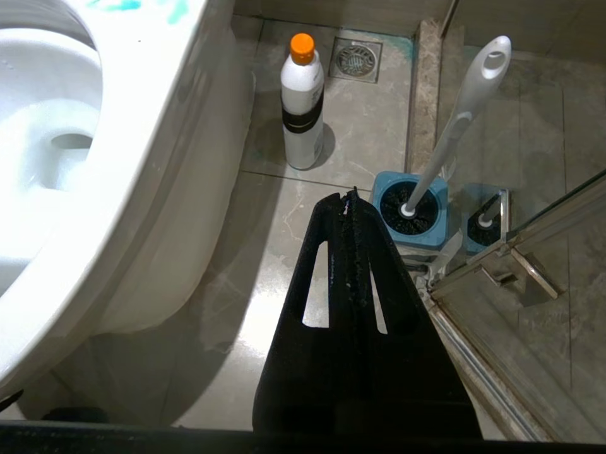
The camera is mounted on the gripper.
<question>Give the depth of the holder @ (410, 210) relative to the camera.</question>
<answer>The camera is 22.0 inches from the holder @ (410, 210).</answer>
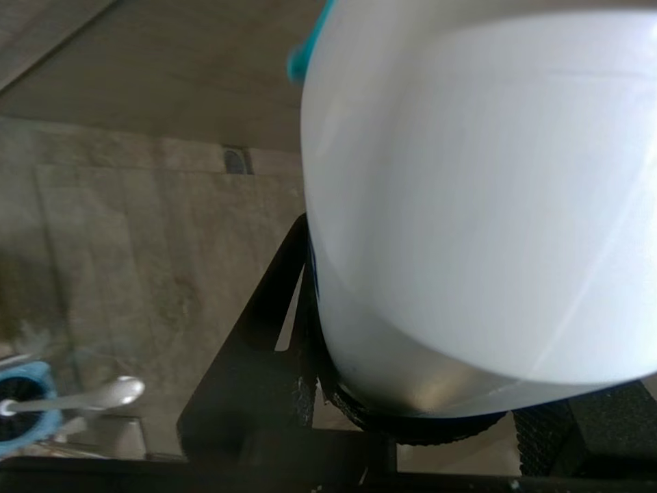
<question>Give the depth of pixel (16, 424) relative to the camera.</question>
<answer>The camera is 24.6 inches from pixel (16, 424).</answer>
